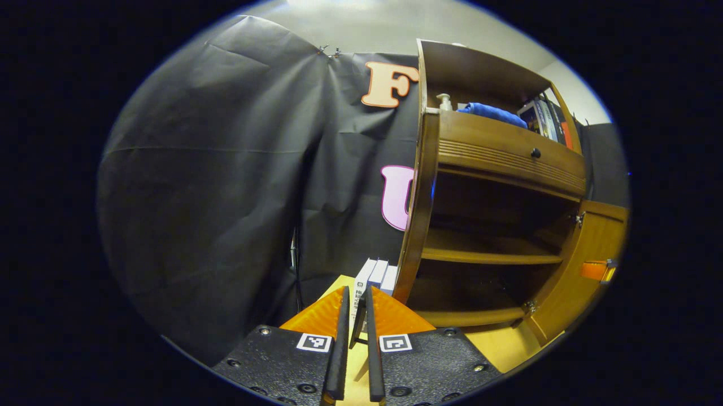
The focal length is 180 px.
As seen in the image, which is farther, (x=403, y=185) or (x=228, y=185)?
(x=403, y=185)

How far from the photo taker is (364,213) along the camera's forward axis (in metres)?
0.728

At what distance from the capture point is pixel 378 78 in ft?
1.978

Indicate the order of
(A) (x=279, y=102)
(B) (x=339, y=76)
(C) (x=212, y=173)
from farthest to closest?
1. (B) (x=339, y=76)
2. (A) (x=279, y=102)
3. (C) (x=212, y=173)

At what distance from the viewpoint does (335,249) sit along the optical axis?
0.754 meters

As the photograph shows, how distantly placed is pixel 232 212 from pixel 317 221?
1.085 feet

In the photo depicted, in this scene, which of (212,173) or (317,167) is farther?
(317,167)

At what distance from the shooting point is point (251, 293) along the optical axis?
495mm

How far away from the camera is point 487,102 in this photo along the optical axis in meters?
0.483

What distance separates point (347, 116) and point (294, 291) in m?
0.896

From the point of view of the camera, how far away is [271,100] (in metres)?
0.448

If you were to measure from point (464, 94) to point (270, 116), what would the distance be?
74.4 cm

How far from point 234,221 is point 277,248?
0.222m

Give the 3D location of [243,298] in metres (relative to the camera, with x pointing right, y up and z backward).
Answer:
(-0.422, -0.370, -0.463)

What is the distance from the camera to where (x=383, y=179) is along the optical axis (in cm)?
70.5

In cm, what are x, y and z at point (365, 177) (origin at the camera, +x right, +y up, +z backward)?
(1.4, 13.6, -70.8)

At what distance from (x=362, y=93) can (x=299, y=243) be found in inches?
30.10

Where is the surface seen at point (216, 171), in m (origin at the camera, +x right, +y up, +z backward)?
(-0.390, 0.109, -0.360)

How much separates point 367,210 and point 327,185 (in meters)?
0.195

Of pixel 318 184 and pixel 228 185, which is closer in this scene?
pixel 228 185

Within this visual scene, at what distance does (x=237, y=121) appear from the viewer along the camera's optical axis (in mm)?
373

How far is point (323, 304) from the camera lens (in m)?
0.094

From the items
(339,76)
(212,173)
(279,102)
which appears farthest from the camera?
(339,76)
